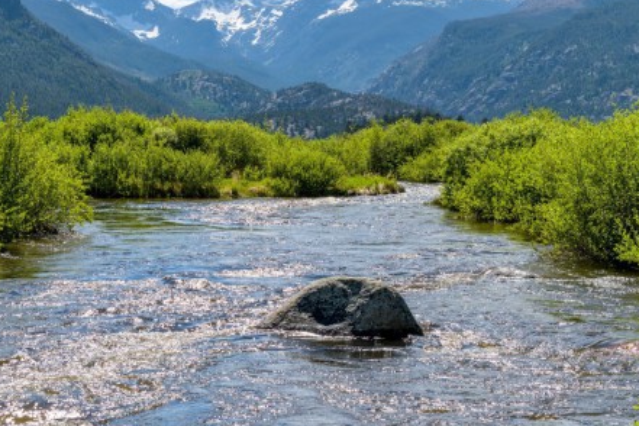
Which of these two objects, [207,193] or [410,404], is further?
[207,193]

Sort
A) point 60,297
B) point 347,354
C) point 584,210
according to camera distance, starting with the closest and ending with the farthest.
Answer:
point 347,354, point 60,297, point 584,210

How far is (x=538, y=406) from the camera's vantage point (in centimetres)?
1580

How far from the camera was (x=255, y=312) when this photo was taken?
23.7m

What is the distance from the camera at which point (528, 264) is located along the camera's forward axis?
33666mm

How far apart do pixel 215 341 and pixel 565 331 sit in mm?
8770

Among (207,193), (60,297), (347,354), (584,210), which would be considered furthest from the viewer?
(207,193)

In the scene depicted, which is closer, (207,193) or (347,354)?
(347,354)

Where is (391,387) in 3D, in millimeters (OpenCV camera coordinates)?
(1367, 3358, 16705)

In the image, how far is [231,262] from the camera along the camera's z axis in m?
33.1

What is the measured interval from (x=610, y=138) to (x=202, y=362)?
2137cm

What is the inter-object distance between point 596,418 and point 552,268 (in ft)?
58.8

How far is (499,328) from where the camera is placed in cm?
2238

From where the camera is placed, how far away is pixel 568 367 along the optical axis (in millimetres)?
18624

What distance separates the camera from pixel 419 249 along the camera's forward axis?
124 feet

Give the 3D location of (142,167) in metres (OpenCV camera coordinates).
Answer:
(-15.93, -4.10, 75.57)

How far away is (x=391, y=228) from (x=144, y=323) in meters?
27.8

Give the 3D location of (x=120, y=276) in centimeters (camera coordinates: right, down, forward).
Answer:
(-691, 220, 2918)

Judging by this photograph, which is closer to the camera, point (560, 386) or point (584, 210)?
point (560, 386)

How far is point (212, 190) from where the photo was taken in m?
78.1

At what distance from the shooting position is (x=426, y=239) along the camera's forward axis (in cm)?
4213

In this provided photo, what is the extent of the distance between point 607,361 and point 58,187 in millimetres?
28313

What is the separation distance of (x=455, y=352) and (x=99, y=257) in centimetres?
1857
